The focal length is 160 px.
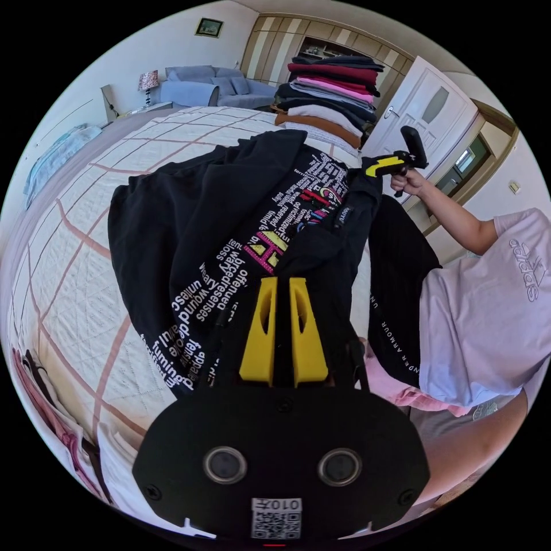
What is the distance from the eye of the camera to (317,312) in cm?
9.1

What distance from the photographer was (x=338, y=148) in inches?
19.57

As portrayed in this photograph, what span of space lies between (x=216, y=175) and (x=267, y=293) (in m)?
0.189

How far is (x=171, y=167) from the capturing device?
253 mm

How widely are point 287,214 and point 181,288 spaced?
19.0 centimetres

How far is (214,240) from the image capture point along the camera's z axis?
179 mm

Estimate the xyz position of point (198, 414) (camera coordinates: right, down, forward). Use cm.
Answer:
(-2.8, 4.6, 4.1)

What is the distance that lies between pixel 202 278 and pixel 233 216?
9.3 cm

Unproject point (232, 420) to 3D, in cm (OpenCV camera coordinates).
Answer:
(-1.5, 4.6, 4.1)

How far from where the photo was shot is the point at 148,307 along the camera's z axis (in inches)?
5.11

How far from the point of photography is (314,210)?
0.887ft

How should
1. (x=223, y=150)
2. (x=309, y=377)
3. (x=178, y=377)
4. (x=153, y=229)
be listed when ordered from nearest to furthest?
(x=309, y=377) → (x=178, y=377) → (x=153, y=229) → (x=223, y=150)

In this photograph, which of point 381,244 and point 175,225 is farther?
point 381,244

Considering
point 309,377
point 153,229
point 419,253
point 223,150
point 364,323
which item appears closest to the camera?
point 309,377

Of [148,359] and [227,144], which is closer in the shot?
[148,359]

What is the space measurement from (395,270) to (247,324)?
0.497m

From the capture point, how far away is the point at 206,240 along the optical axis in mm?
169

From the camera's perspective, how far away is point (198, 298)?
156mm

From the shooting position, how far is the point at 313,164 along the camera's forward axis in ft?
1.165

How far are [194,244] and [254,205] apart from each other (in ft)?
0.381

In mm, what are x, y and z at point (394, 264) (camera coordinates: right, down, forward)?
(362, -55, 421)

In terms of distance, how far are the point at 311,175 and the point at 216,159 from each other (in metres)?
0.222

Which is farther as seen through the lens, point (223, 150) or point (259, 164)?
point (223, 150)
